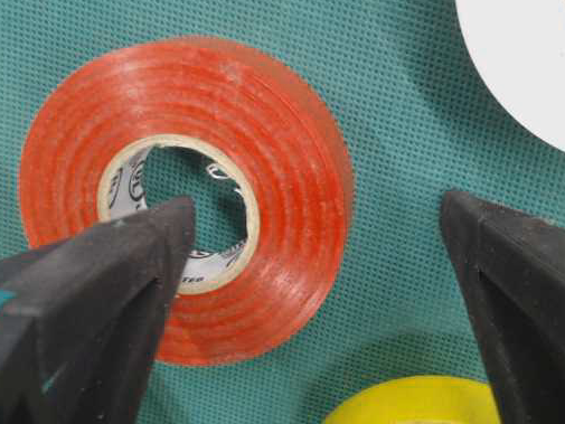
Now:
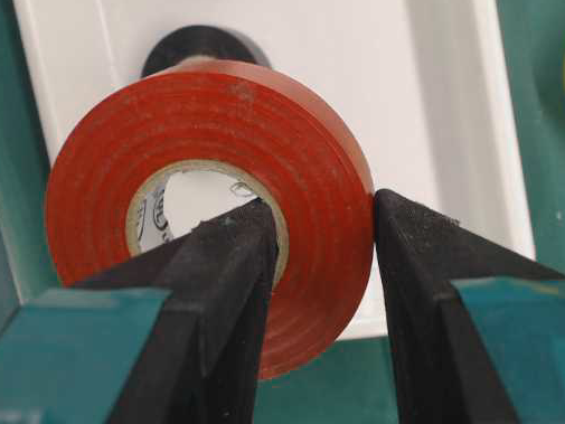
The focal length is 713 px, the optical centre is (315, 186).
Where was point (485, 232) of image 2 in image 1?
moved
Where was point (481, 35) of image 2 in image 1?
out of view
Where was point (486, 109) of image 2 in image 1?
out of view
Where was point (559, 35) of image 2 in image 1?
out of view
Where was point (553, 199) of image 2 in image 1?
out of view
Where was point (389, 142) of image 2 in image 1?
out of view
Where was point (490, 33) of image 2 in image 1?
out of view
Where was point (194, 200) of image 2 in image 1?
out of view
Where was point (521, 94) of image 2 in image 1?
out of view
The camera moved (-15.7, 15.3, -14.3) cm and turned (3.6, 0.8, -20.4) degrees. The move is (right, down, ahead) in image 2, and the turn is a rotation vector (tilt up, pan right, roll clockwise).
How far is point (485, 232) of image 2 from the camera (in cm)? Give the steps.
Same point in image 1: it moved, so can't triangulate
Depth by eye ~ 14.9 cm
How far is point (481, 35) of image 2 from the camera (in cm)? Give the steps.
Same point in image 1: out of view, so can't triangulate
Depth by eye ~ 29.9 cm
